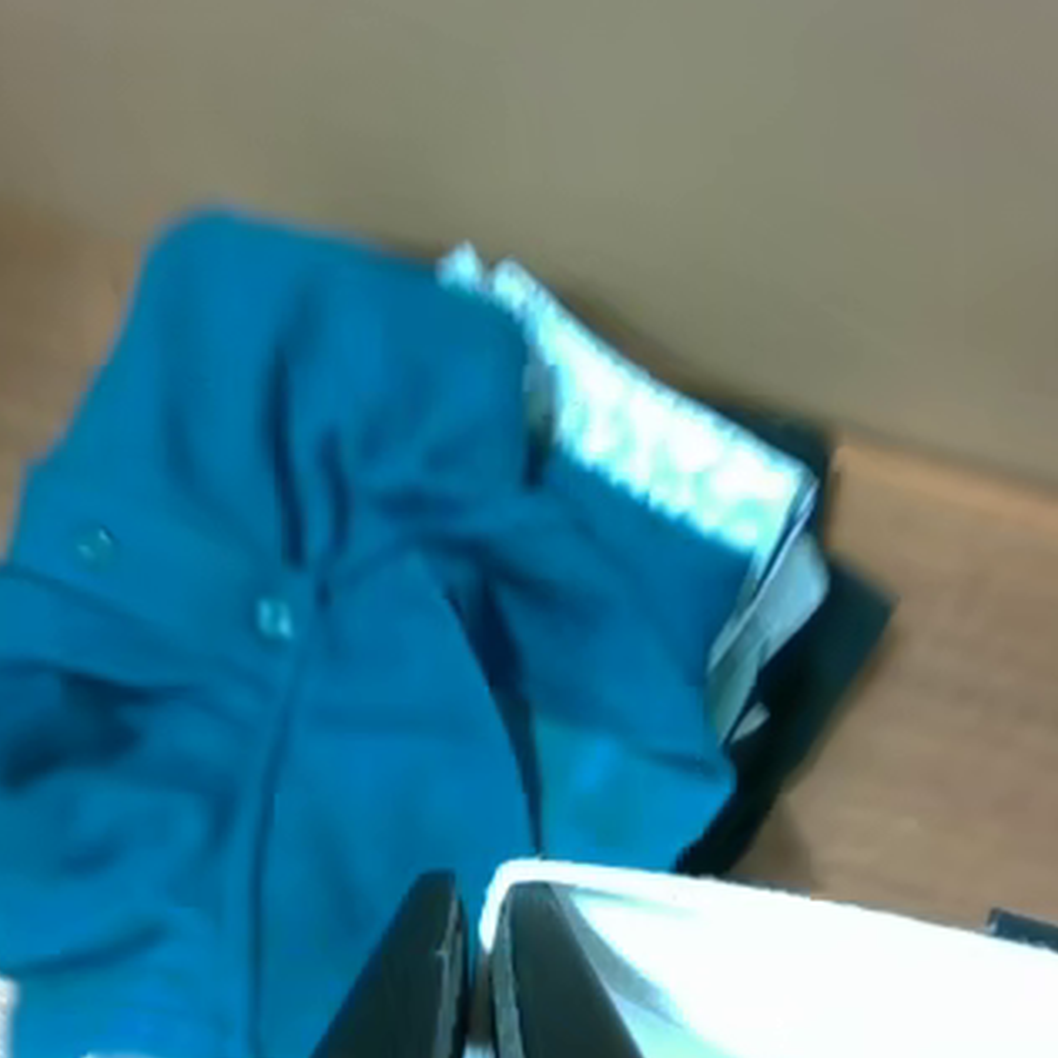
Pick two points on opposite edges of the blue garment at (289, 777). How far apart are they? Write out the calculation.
True size ≈ 22.0 cm
Edge pixels: (129, 1048), (524, 380)
Apparent size = √((524 − 129)² + (1048 − 380)²) = 776 px
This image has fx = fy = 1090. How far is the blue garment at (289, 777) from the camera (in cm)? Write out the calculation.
Distance = focal length × true size ÷ apparent size = 1090 × 22.0 ÷ 776 = 30.9 cm
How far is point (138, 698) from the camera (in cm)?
32.3
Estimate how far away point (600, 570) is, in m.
0.322
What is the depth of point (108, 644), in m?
0.325
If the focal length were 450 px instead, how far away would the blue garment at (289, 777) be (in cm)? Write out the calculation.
Distance = focal length × true size ÷ apparent size = 450 × 22.0 ÷ 776 = 12.8 cm
